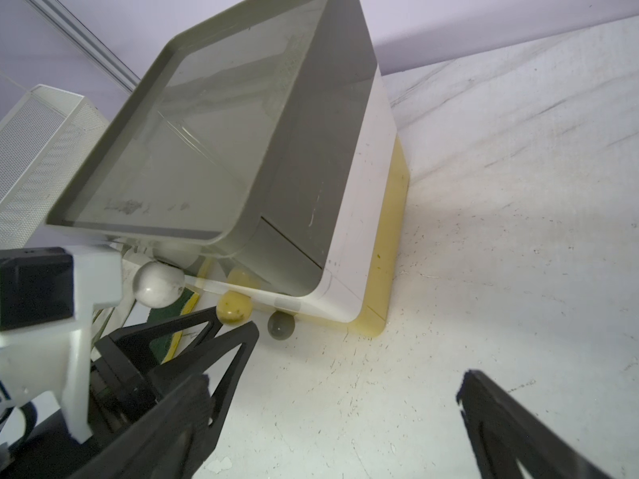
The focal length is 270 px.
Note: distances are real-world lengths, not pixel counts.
Let me check the distance from point [554, 385] to point [89, 216]. A rough figure will do.
357 mm
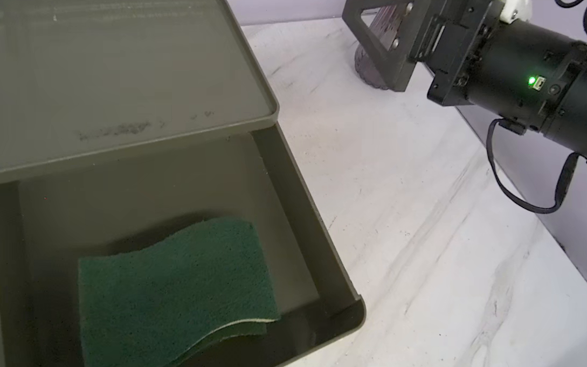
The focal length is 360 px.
Let me check the distance from point [483, 338] to point [553, 318]. A rough figure will do.
123 mm
